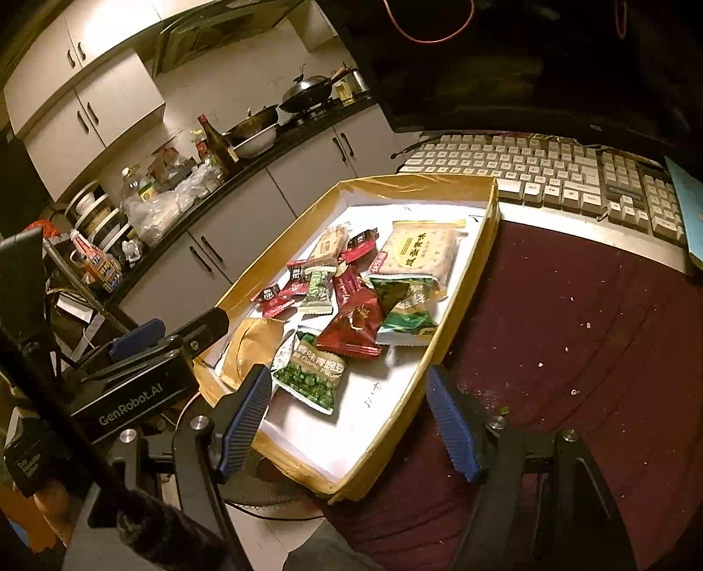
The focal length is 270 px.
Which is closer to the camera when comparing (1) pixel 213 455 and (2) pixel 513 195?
(1) pixel 213 455

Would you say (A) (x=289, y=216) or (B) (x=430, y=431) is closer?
(B) (x=430, y=431)

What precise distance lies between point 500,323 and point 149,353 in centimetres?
22.0

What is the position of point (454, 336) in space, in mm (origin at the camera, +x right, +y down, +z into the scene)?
(70, 26, 172)

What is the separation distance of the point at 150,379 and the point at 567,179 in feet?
1.251

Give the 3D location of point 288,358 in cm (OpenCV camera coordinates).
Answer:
(-4.8, 4.7, 20.4)

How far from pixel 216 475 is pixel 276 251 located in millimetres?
282

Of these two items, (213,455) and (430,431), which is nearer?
(213,455)

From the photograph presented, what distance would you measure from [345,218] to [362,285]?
15.4 centimetres

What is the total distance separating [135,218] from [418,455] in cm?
105.8

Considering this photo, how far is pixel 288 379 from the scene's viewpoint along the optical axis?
18.3cm

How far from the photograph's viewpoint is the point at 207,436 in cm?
6.9

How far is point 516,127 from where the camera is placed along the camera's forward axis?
10.86 inches

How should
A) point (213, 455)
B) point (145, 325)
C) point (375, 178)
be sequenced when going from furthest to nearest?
point (375, 178) > point (145, 325) > point (213, 455)

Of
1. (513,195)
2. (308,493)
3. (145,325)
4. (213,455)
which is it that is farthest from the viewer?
(513,195)

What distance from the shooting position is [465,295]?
175mm

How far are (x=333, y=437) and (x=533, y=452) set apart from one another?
137 mm

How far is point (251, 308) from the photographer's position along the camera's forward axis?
302 mm

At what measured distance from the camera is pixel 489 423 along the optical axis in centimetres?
7.3

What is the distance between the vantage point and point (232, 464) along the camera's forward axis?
0.067m

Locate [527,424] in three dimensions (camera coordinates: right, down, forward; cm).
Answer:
(10.8, 7.7, 12.6)

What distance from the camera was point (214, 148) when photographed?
0.774 meters

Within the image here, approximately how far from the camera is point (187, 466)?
0.176 feet
